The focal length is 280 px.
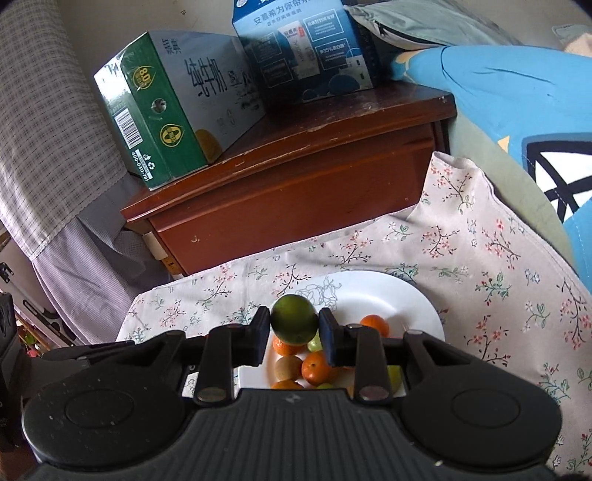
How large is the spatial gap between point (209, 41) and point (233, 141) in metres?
0.19

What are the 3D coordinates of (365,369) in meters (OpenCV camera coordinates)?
(0.020, 0.033, 0.069)

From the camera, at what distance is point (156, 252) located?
59.0 cm

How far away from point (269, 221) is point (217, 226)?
0.255 feet

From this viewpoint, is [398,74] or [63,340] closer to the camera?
[398,74]

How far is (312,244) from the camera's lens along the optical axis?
400 mm

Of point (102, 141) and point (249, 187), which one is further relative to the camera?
point (102, 141)

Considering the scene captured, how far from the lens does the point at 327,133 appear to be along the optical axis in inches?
11.50

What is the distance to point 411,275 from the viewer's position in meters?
0.29

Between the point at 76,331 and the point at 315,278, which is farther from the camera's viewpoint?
the point at 76,331

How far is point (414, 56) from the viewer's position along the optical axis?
318 mm

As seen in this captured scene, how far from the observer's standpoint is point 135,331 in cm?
40.0

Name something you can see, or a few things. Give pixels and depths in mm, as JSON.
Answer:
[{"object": "round green fruit", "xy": [293, 319], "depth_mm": 136}]

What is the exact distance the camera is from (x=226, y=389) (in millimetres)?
59

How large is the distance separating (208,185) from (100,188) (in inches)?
15.72

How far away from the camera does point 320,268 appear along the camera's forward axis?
13.77 inches

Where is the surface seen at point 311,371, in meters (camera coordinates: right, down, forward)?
(0.017, 0.107, 0.225)

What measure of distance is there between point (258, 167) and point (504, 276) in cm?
30.6
